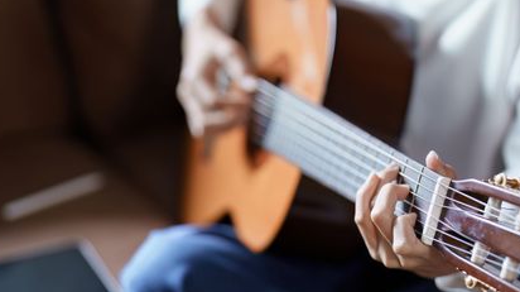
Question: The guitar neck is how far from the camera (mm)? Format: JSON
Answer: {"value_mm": 1133}

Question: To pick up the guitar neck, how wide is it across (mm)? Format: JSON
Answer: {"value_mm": 59}

